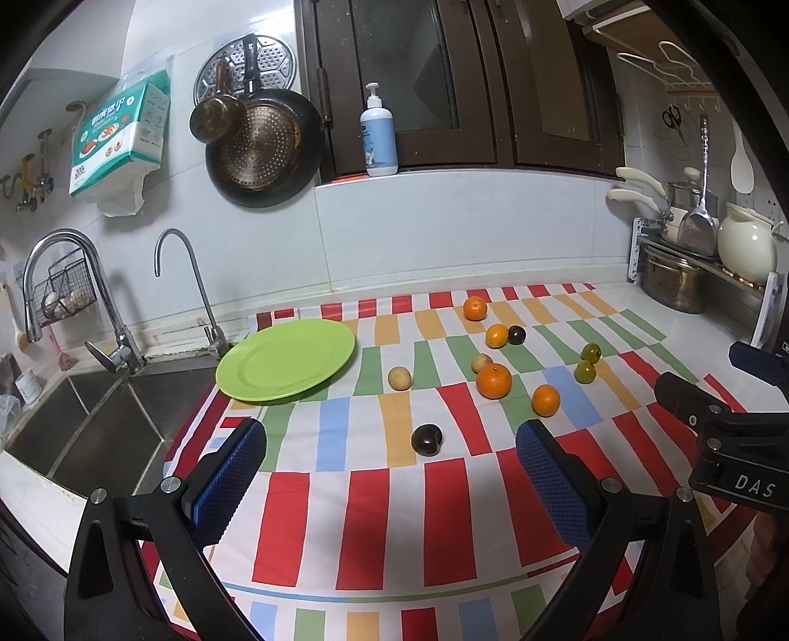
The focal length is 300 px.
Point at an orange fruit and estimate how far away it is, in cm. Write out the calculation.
Position in the image: (494, 379)
Opposite edges: (493, 363), (493, 399)
Span in the image = 399 - 363 = 36 px
Physical span ~ 4.0 cm
Depth = focal length * physical span / span in the image = 300 * 4.0 / 36 = 33.3 cm
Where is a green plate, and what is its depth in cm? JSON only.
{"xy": [286, 359], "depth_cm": 44.3}
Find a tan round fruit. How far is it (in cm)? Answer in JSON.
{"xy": [398, 377], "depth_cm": 35.1}
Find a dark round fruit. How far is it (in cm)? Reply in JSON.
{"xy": [425, 439], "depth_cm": 25.9}
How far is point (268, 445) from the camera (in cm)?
29.5
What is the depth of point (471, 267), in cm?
57.6
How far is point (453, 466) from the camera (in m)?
0.251
